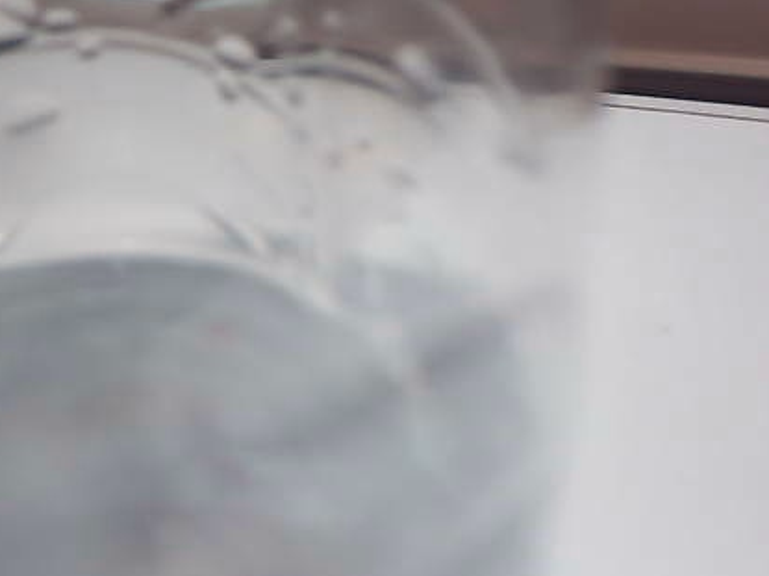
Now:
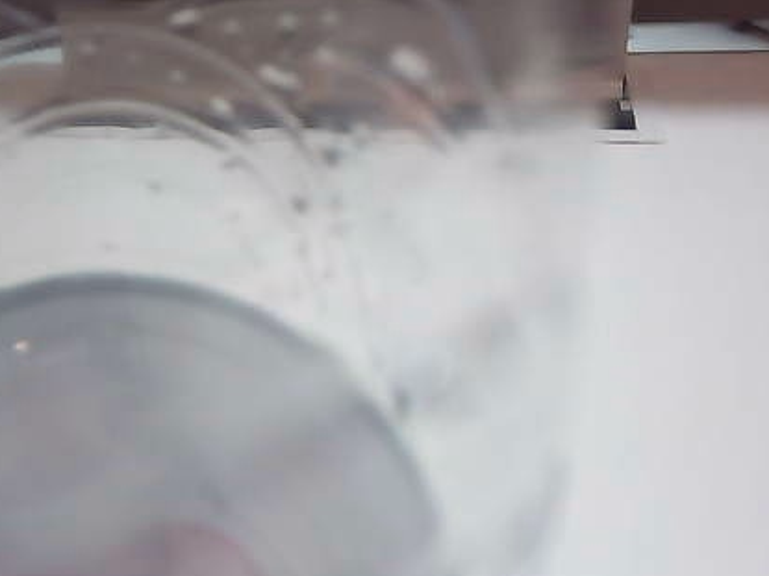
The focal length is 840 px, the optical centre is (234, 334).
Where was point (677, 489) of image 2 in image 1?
out of view
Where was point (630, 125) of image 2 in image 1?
out of view
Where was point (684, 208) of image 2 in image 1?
out of view
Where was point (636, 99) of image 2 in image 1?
out of view
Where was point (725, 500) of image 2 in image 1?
out of view
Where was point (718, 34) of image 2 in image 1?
out of view
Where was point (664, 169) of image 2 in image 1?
out of view
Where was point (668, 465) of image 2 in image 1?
out of view
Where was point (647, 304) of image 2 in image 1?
out of view
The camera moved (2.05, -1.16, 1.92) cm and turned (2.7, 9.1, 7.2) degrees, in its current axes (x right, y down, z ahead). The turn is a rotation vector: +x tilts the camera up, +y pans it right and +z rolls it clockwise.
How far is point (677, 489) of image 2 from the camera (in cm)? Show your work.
Same point in image 1: out of view, so can't triangulate
Depth ≈ 22.0 cm
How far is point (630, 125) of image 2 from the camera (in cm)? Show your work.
Same point in image 1: out of view, so can't triangulate
Depth ≈ 43.8 cm
